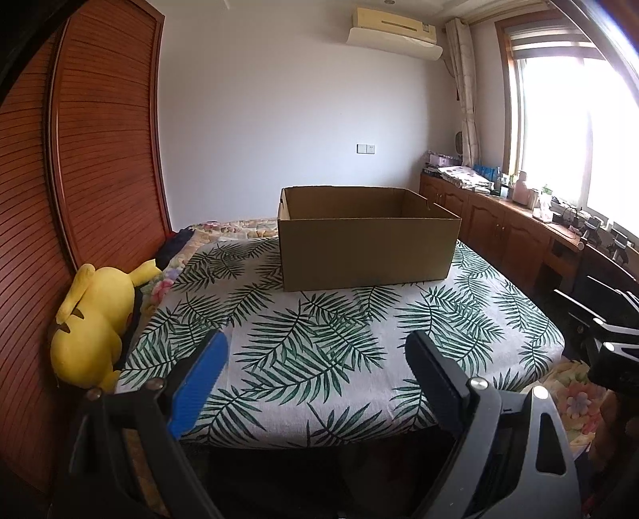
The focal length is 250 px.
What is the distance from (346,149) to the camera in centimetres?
203.4

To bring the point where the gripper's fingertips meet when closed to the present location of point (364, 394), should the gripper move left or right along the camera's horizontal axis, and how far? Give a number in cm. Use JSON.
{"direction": "right", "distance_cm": 4.9}

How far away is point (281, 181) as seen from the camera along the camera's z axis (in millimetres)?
2116

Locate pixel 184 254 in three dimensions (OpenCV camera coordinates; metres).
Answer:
(-0.556, -0.044, 0.920)

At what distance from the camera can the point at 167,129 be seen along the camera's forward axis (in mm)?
1690

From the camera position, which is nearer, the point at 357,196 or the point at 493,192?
the point at 357,196

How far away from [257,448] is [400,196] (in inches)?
23.10

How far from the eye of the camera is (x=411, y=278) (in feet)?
1.361

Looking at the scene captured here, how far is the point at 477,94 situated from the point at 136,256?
278.3 cm

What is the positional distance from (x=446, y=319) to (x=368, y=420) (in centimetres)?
20.7

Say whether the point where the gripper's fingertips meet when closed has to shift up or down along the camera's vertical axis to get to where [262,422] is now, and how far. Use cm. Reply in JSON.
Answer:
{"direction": "down", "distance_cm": 11.5}

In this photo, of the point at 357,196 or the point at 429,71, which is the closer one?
the point at 357,196

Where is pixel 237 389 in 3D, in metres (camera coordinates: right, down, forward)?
(-0.087, 0.135, 0.232)

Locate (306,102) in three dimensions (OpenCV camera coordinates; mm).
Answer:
(-97, -1413, 1783)

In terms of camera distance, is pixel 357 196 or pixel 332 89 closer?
pixel 357 196

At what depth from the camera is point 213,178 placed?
200.6cm

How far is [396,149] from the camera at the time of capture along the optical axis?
2070mm

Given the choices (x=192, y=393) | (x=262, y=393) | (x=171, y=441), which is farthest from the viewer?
(x=262, y=393)

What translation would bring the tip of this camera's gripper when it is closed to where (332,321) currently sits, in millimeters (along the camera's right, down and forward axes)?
(21, 43, 206)

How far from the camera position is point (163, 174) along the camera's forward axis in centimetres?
188.7

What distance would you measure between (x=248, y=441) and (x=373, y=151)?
2.320 m

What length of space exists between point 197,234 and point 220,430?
3.878 feet

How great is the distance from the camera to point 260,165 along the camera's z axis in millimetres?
2014

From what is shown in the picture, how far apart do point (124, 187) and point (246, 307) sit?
0.910m

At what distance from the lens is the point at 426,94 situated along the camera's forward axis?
5.891 ft

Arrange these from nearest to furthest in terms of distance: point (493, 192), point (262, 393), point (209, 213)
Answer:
point (262, 393) < point (493, 192) < point (209, 213)

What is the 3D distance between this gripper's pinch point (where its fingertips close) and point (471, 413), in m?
0.090
